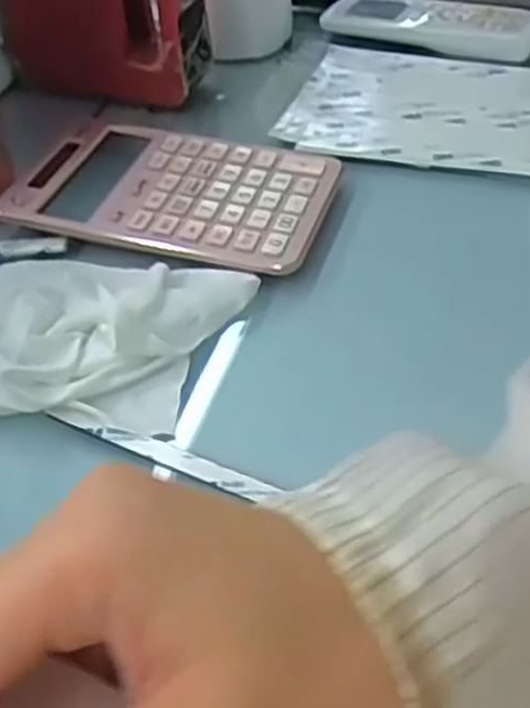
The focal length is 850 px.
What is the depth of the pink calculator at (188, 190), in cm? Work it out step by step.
Endpoints: (6, 190), (313, 241)
Physical size ≈ 18.0 cm
Size in the image = √((313 − 6)² + (241 − 190)²) = 311 px
Depth = focal length × physical size / size in the image = 850 × 18.0 / 311 = 49.2 cm
